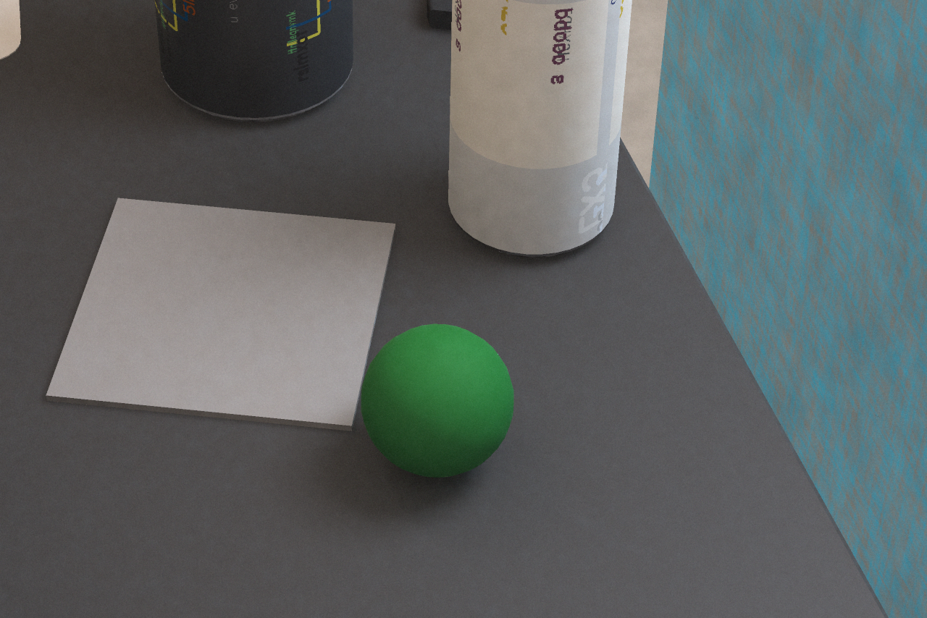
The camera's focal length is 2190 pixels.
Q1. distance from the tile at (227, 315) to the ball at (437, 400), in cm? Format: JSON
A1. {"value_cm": 10.0}

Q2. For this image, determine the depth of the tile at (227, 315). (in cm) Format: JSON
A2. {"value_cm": 66.2}

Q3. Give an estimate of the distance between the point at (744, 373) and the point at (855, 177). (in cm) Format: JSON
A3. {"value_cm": 80.0}

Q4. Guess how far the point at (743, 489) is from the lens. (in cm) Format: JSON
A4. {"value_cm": 61.7}

